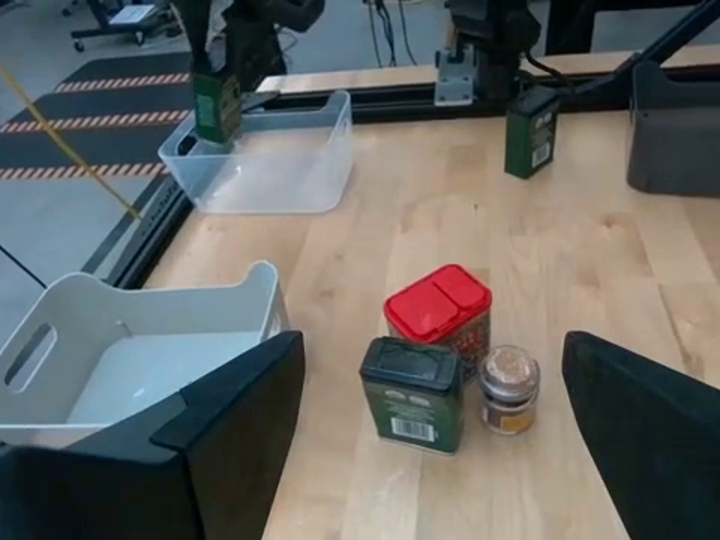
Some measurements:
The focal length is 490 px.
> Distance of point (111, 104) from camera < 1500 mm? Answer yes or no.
no
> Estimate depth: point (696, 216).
44.2 cm
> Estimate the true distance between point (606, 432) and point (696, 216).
45.8 cm
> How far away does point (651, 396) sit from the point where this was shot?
7.3 cm
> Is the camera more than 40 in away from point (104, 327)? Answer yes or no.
no
